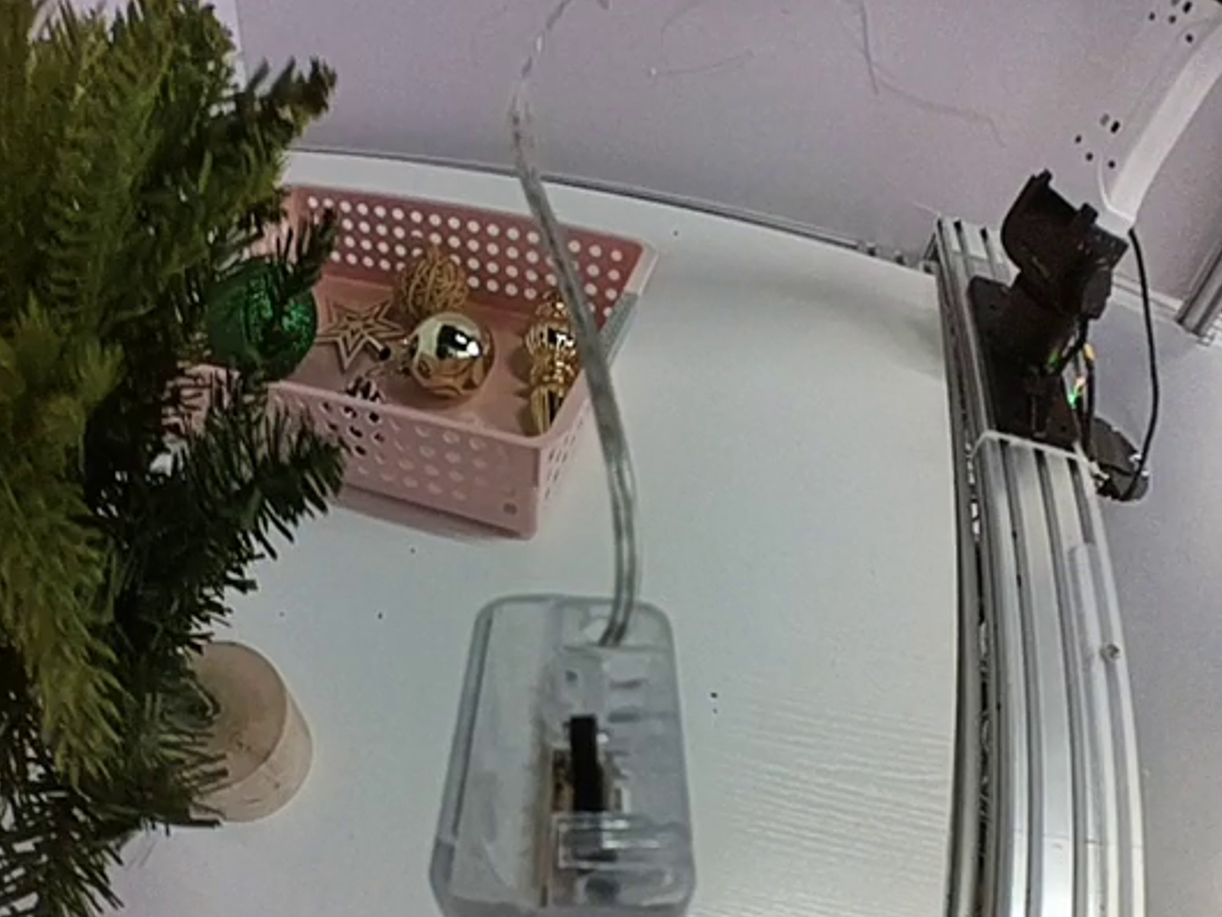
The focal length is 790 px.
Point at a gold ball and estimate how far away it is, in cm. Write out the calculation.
Pixel: (453, 349)
Endpoints: (411, 336), (485, 373)
Apparent size = √((485 - 411)² + (373 - 336)²) = 83 px
Physical size ≈ 5.3 cm
Depth = focal length × physical size / apparent size = 790 × 5.3 / 83 = 50.4 cm
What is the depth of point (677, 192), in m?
0.728
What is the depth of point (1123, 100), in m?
0.381
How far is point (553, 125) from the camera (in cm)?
69.8
